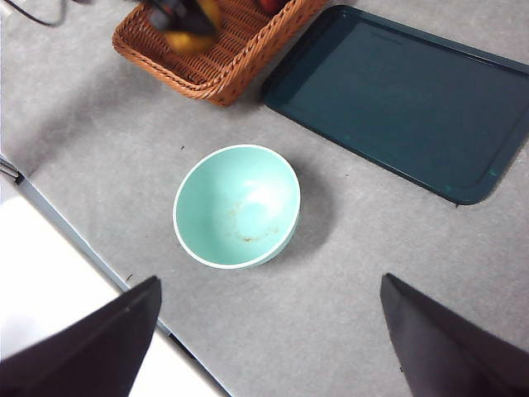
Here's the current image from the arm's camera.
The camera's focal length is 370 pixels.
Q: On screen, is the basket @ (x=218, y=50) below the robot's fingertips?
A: No.
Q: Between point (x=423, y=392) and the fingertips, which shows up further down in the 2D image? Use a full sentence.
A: In the 2D image, point (x=423, y=392) appears further down.
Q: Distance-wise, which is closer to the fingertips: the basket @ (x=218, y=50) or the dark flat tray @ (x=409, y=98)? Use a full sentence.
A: Of the basket @ (x=218, y=50) and the dark flat tray @ (x=409, y=98), the one closer to the gripper's fingertips is the dark flat tray.
